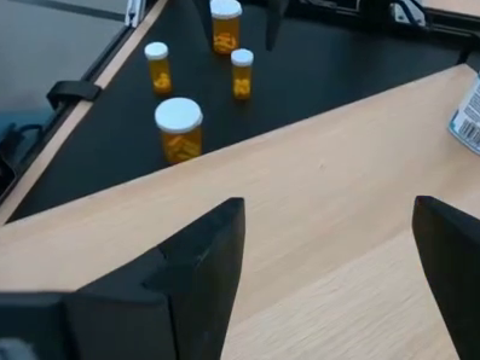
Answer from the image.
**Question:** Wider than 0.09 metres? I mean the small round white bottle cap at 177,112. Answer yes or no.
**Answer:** No.

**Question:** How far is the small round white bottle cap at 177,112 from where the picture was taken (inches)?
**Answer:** Roughly 15.5 inches.

